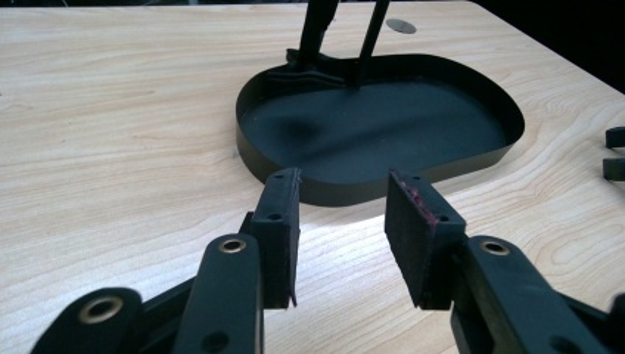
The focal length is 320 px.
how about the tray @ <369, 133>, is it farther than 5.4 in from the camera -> Yep
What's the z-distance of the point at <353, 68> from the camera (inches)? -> 13.4
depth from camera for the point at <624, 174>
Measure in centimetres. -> 31.7
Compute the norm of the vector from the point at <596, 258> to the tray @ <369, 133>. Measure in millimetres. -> 214
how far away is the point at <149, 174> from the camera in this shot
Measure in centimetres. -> 23.7
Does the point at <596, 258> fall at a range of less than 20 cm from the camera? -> Nope
